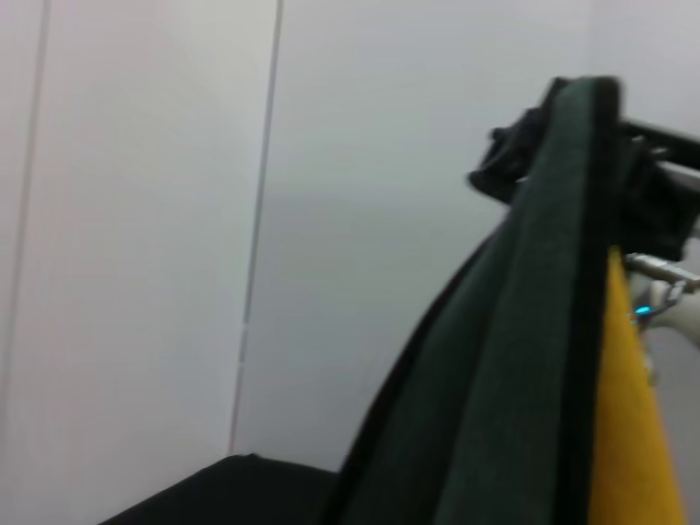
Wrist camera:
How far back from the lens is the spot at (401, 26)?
around 834 millimetres
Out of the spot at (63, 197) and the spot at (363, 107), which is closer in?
the spot at (63, 197)
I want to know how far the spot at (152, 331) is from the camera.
around 668 millimetres
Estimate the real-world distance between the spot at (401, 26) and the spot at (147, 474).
around 598 millimetres
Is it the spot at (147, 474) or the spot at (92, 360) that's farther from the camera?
the spot at (147, 474)
